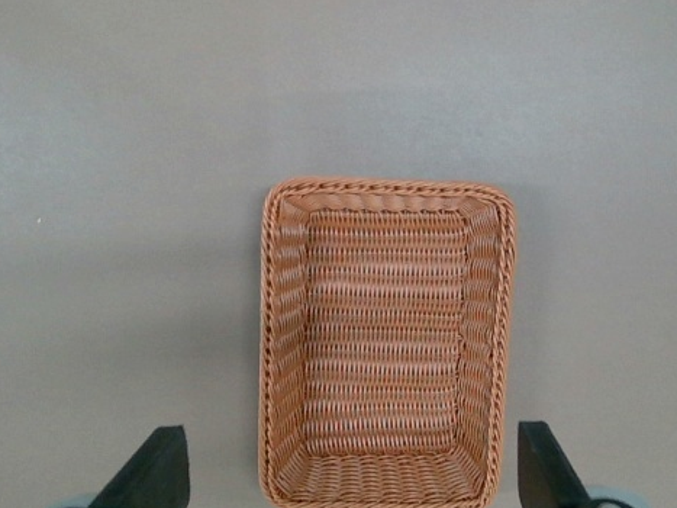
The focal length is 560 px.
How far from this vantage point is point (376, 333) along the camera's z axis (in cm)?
60.8

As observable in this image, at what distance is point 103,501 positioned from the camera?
123 millimetres

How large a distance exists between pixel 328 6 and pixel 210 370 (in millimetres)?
408

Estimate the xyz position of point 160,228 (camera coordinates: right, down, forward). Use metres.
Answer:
(-0.189, -0.028, 0.617)

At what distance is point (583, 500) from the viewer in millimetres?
112

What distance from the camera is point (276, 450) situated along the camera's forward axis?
0.581 metres

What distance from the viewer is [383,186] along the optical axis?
1.767 ft

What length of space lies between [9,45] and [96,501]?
62.0 cm

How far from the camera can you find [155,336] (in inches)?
24.99

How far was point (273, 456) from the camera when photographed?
0.577 m

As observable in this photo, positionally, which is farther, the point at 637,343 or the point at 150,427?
the point at 150,427

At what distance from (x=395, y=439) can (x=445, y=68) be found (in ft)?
1.316

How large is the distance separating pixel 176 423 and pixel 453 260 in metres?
0.354

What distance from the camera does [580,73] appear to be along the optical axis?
0.556 meters

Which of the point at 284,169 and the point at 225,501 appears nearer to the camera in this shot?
the point at 284,169

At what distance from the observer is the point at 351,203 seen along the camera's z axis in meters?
0.580

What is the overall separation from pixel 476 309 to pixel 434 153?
0.555 ft

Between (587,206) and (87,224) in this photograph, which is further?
(87,224)

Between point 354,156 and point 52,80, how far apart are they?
32.3 centimetres

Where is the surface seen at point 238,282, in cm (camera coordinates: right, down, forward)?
(-10.6, 3.0, 61.9)

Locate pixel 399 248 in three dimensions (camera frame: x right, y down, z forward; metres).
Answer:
(0.065, -0.006, 0.594)
